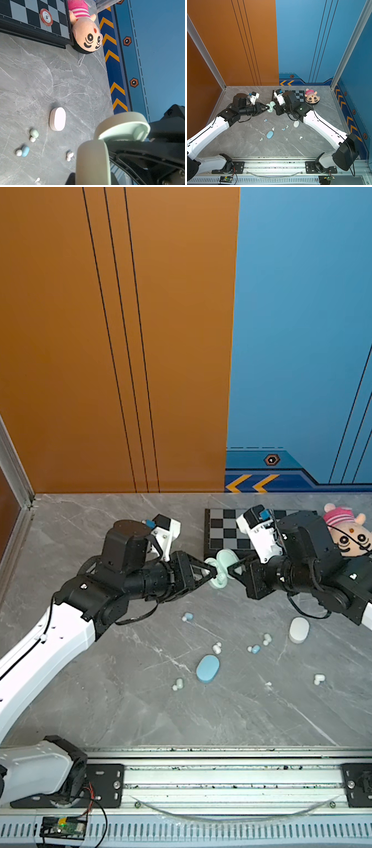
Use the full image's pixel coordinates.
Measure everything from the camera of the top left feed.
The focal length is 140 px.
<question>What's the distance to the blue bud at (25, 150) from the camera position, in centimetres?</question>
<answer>31.2 centimetres.</answer>
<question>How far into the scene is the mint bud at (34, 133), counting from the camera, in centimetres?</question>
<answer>33.5 centimetres.</answer>
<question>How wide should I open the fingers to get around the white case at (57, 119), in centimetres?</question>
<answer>4.5 centimetres.</answer>
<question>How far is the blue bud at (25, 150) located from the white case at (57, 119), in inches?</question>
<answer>4.1 inches.</answer>
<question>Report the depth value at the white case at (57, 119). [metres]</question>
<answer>0.383 metres.</answer>
